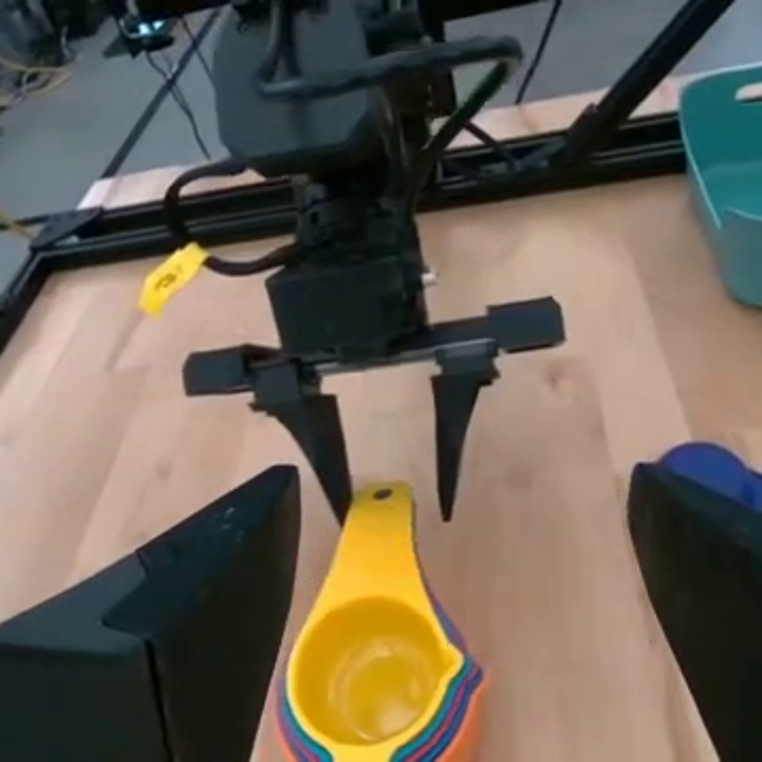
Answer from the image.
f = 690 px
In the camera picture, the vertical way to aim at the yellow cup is down.
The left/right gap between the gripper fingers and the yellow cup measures 20 mm left.
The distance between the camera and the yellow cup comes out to 289 mm.
